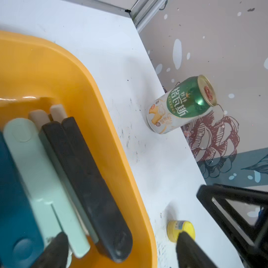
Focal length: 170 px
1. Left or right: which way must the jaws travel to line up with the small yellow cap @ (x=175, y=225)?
right
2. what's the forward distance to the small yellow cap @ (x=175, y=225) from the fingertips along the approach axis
5.2in
